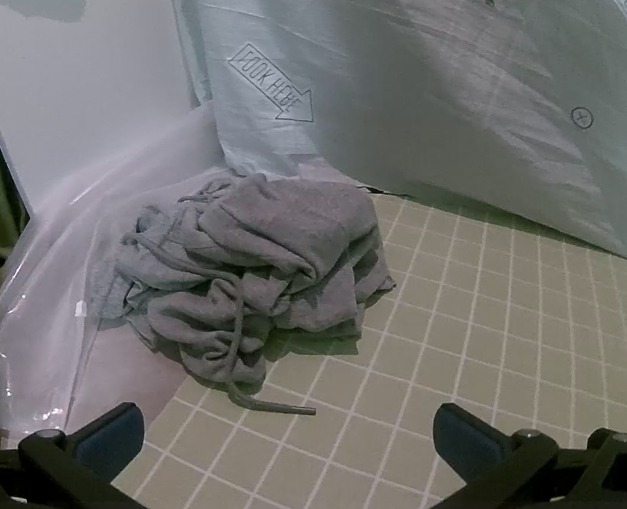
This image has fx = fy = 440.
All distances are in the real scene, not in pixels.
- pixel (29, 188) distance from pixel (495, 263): 0.488 m.
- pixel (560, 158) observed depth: 0.445 m.
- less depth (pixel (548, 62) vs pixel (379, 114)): Pixel (548, 62).
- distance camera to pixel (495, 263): 0.453 m.
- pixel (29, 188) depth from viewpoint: 0.376 m.
